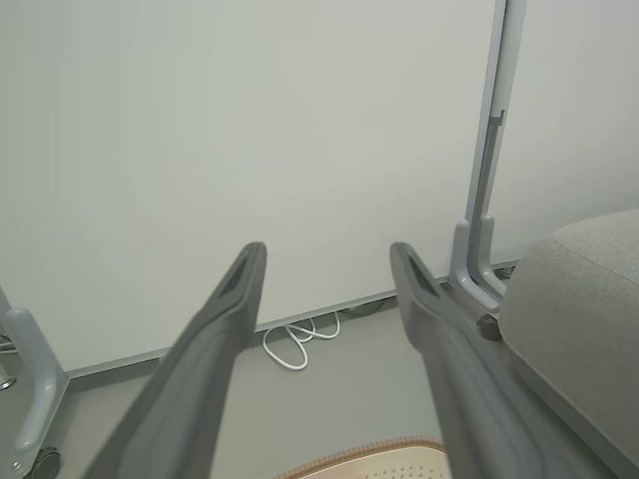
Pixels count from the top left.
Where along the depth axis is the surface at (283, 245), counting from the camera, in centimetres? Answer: 69.1 cm.
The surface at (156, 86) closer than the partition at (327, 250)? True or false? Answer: True.
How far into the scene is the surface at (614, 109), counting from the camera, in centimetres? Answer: 78.1 cm.
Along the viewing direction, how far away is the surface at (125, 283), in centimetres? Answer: 63.1 cm.
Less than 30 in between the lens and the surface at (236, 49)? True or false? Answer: True.
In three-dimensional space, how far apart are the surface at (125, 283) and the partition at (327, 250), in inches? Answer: 15.8 in.
